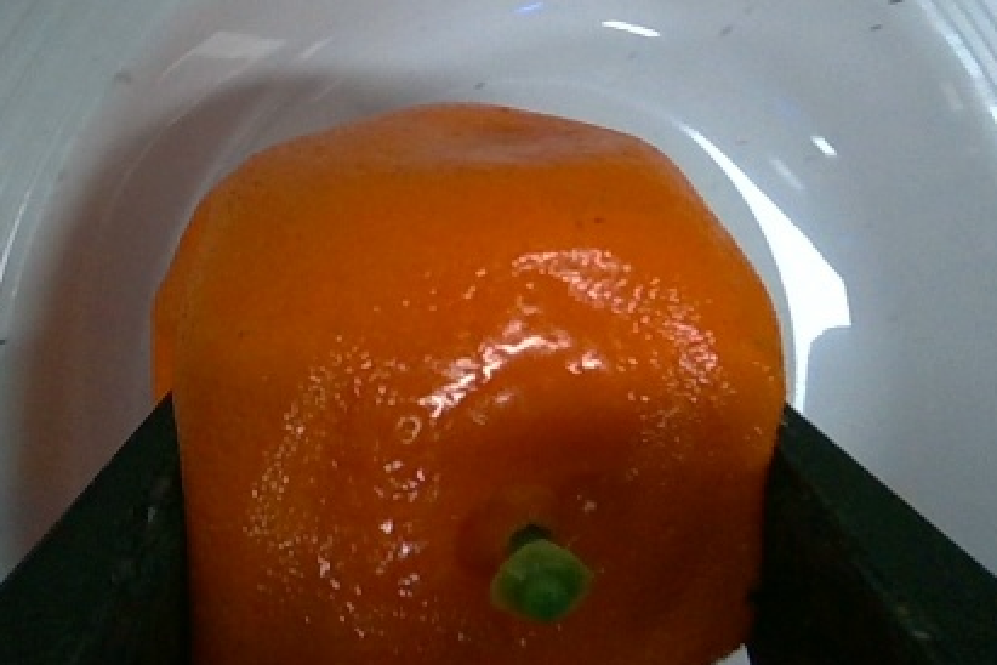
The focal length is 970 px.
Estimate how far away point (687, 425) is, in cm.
8.0
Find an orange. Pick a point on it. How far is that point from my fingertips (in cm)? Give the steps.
Where the fingertips would meet: at (470, 403), depth ≈ 10.2 cm
Orange: at (457, 333), depth ≈ 7.6 cm
Ahead = object depth − fingertip depth = 7.6 − 10.2 = -2.6 cm
Right of the fingertips ≈ -0.4 cm
Down from the fingertips ≈ -1.0 cm
Total distance = √(ahead² + right² + down²) = √((-2.6)² + (-0.4)² + (-1.0)²) = 2.8 cm
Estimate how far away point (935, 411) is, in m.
0.158
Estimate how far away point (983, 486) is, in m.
0.154
